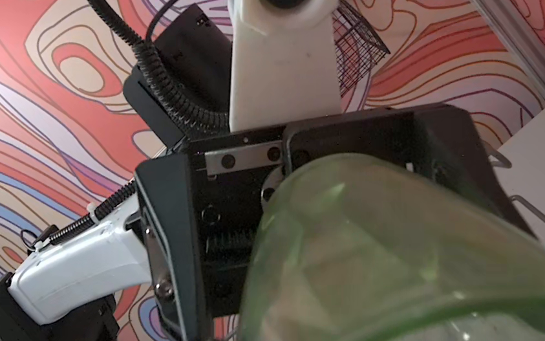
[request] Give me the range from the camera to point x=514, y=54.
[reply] About 0.766 meters from the camera.
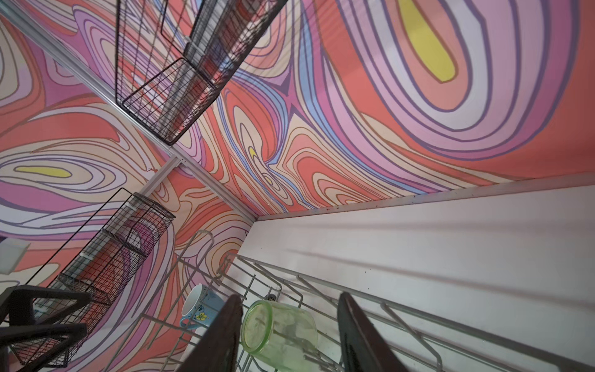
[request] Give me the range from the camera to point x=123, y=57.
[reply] About 0.542 meters from the camera.
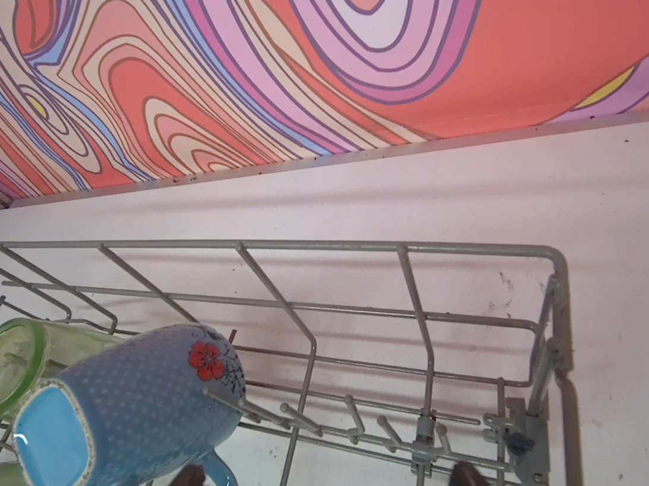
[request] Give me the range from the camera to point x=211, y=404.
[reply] About 0.228 meters from the camera.
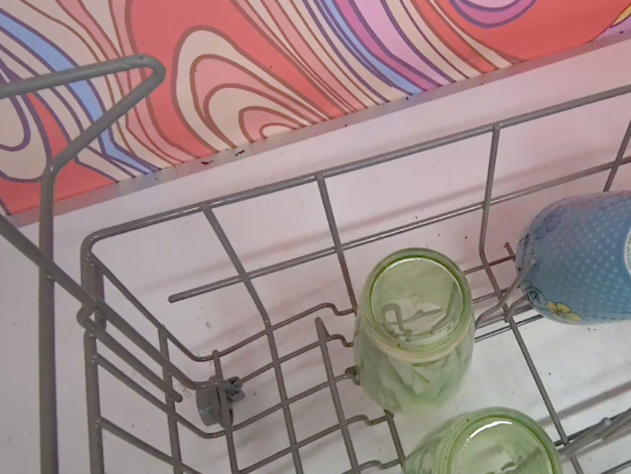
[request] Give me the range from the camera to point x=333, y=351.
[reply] About 0.412 meters from the camera.
